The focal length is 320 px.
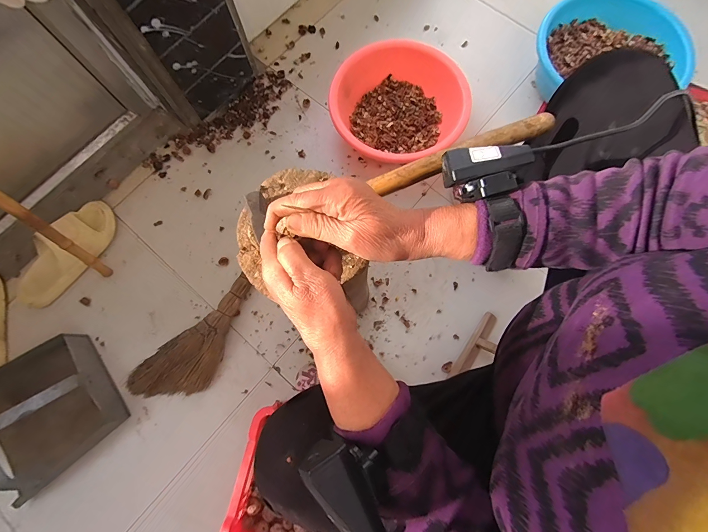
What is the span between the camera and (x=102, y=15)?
59.0 centimetres

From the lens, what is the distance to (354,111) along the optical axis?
892mm

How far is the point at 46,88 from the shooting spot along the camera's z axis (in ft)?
2.354

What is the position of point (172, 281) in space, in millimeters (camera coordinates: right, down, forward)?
(-456, 39, 803)

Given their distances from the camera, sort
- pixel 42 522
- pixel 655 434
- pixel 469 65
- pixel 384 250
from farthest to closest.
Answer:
pixel 469 65
pixel 42 522
pixel 384 250
pixel 655 434

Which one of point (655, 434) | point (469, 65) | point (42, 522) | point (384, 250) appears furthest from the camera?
point (469, 65)

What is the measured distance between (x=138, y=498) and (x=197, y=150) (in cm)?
84.7

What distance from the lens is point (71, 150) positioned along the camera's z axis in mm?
823

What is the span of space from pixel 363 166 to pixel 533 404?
0.729 m

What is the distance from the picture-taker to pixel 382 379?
271mm

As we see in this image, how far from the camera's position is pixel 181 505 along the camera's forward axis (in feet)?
2.217

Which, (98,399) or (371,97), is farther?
(371,97)

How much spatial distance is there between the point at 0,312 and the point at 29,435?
298mm

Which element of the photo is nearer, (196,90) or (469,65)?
(196,90)

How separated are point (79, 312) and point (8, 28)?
59.9 cm

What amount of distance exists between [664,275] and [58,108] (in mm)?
1115

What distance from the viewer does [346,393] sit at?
247 millimetres

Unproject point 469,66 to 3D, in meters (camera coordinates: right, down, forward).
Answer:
(0.356, -0.614, 0.985)

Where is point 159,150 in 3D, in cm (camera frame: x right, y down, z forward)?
(-54.4, -32.4, 89.5)

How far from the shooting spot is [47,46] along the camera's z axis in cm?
67.8

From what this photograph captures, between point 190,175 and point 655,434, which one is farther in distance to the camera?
point 190,175

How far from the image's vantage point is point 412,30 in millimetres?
1009

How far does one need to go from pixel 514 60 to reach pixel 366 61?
450 millimetres
